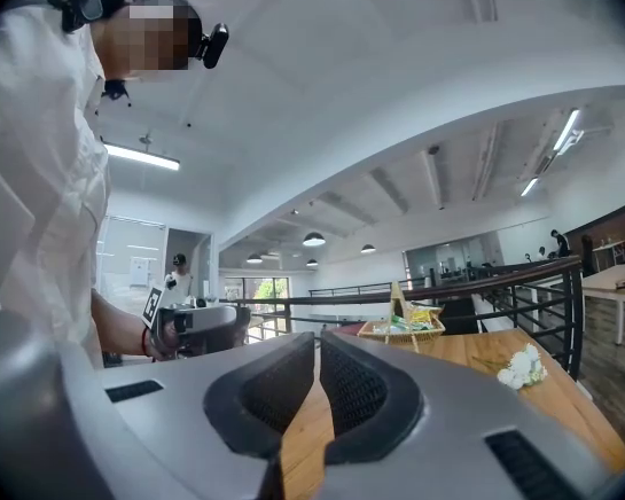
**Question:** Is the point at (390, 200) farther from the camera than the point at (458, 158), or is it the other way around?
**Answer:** Probably the point at (390, 200).

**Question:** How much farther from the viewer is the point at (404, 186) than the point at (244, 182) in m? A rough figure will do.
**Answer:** by 1.5 meters

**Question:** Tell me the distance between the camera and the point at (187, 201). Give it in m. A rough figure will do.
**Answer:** About 3.1 meters from the camera.

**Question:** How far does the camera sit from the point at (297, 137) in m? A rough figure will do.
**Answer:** Looks like 2.2 meters.

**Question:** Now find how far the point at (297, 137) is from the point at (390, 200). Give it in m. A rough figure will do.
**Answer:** Estimated: 4.1 meters.

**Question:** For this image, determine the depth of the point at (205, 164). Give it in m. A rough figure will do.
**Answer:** The point at (205, 164) sits about 3.1 meters away.

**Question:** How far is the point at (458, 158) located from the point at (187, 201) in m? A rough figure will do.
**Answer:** 6.2 meters

